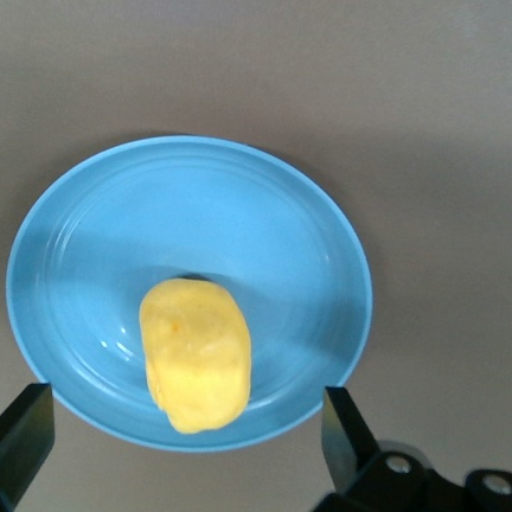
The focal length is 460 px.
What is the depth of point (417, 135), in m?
0.23
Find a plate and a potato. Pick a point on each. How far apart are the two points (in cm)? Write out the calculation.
Plate: at (290, 229), depth ≈ 24.5 cm
Potato: at (197, 351), depth ≈ 23.3 cm
Offset in the image plane ≈ 7.9 cm
Depth offset = 24.5 − 23.3 = 1.2 cm
Total distance = √(offset in the image plane² + depth offset²) = √(7.9² + 1.2²) = 8.0 cm
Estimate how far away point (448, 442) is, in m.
0.31
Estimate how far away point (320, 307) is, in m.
0.26
